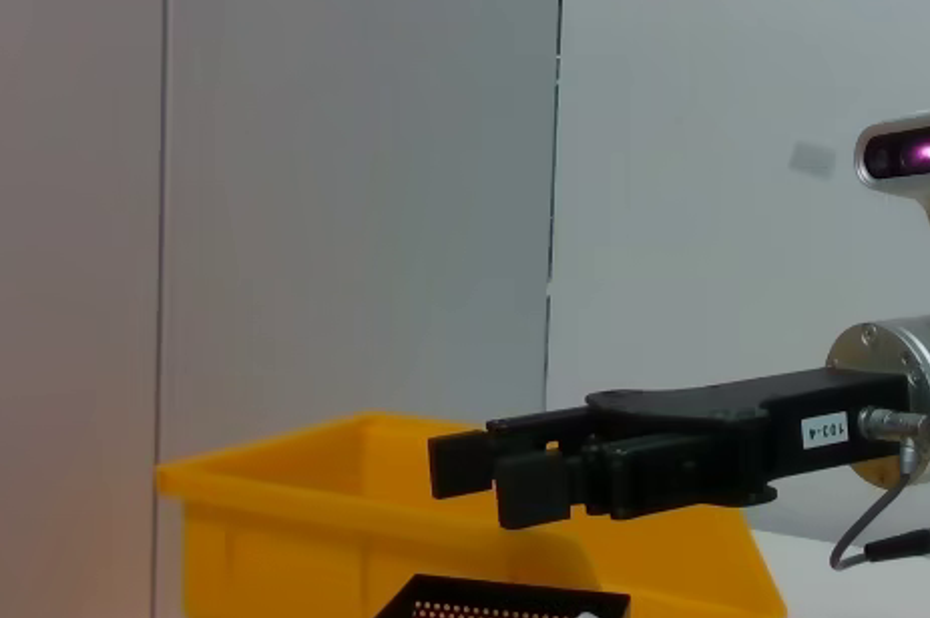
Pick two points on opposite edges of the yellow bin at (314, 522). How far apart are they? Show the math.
Real size: about 23.4 cm
Edge pixels: (185, 571), (766, 571)
Apparent size = 766 - 185 = 581 px
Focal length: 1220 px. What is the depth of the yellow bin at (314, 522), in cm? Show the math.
Distance from the camera = focal length * real size / apparent size = 1220 * 23.4 / 581 = 49.1 cm
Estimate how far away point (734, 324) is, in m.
0.898
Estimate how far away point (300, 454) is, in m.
0.544
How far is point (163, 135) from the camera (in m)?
0.563
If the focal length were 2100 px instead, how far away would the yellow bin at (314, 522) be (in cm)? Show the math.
Distance from the camera = focal length * real size / apparent size = 2100 * 23.4 / 581 = 84.6 cm
